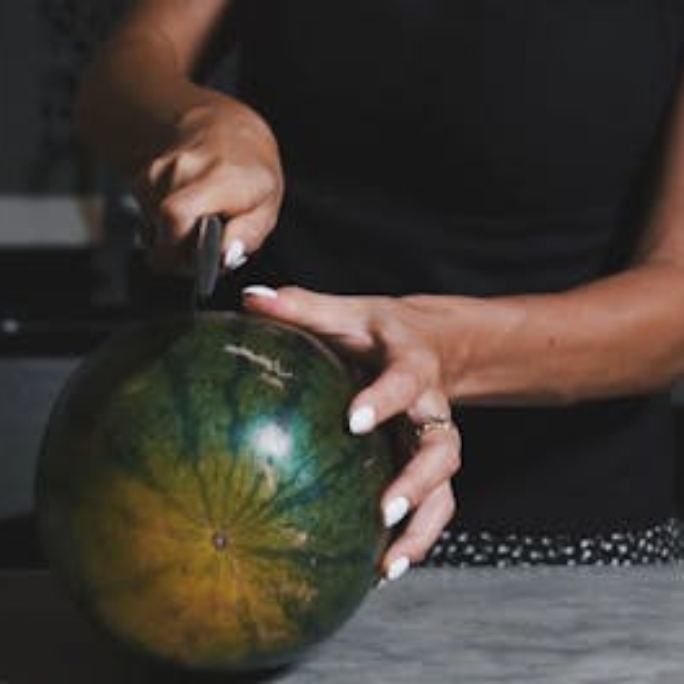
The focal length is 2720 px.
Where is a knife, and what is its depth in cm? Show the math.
Position in the image: (205, 257)
Opposite edges: (198, 309), (211, 216)
Span in pixels = sqrt((211 - 198)^2 + (309 - 216)^2) = 94 px
Real span: about 5.5 cm
Depth = focal length * real span / span in pixels = 2720 * 5.5 / 94 = 159.1 cm
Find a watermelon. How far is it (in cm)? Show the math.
Position in the image: (211, 493)
Opposite edges: (133, 330), (294, 659)
Span in pixels = sqrt((294 - 133)^2 + (659 - 330)^2) = 366 px
Real span: about 20.0 cm
Depth = focal length * real span / span in pixels = 2720 * 20.0 / 366 = 148.6 cm
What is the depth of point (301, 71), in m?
2.103
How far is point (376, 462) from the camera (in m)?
1.536
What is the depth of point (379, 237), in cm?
207.8
